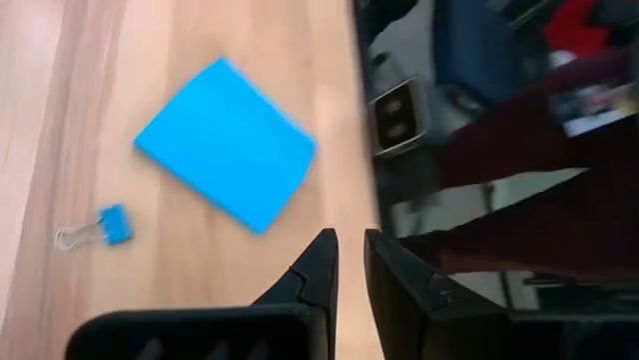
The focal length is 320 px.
1. If the end effector travels 6 cm straight along where it's pointed, does it stop short of the small blue binder clip @ 105,229?
A) Yes
B) No
B
2. Is the small blue binder clip @ 105,229 on the left or right of the gripper as seen in the photo?
A) left
B) right
A
